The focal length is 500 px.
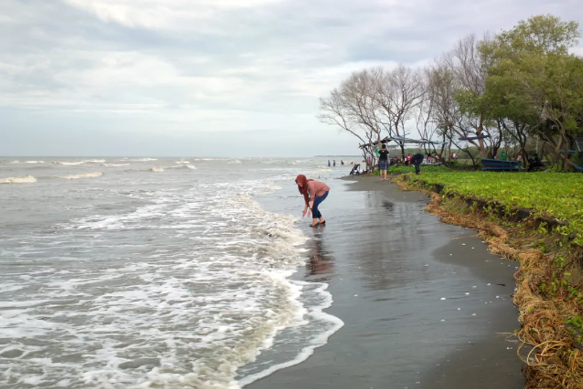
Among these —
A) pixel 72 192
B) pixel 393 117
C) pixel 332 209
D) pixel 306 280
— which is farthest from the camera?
pixel 393 117

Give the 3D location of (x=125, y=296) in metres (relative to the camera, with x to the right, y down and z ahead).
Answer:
(-2.07, 1.28, 6.33)

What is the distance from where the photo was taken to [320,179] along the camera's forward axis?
131 ft

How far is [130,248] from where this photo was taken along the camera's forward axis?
9.74 m

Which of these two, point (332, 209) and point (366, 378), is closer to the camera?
point (366, 378)

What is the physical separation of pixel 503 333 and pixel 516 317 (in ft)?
1.68

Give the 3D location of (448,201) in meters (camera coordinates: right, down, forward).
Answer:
(4.73, 0.20, 15.09)

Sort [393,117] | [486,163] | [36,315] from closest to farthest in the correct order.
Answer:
[36,315], [486,163], [393,117]

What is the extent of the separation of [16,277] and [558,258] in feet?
24.4

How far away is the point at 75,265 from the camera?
8250mm

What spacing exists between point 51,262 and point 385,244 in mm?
5941

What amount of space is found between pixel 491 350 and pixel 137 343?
311 centimetres

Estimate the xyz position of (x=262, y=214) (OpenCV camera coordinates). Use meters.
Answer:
(-0.90, 0.61, 15.55)

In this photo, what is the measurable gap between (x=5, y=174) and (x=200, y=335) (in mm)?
50299

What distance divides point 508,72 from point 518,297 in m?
29.4

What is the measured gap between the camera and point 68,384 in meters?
3.86

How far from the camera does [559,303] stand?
4884 millimetres

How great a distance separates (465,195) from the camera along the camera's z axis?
545 inches

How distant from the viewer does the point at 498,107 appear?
110ft

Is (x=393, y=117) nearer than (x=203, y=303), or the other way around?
(x=203, y=303)

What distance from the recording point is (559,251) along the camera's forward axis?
6324 millimetres

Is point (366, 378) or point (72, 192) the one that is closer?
point (366, 378)

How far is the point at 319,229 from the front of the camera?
1215 cm
